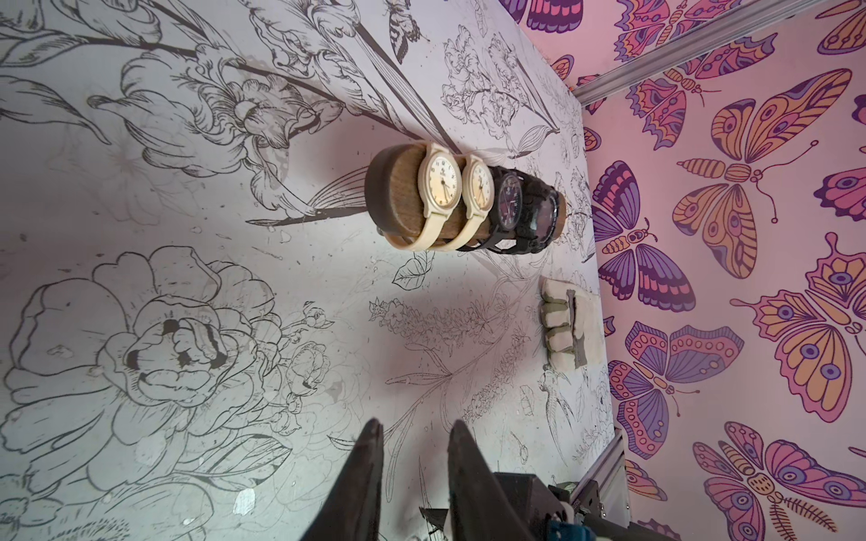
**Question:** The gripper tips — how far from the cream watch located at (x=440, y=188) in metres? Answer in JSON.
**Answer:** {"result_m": 0.120}

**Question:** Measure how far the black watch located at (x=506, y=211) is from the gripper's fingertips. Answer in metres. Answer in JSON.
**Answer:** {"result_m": 0.172}

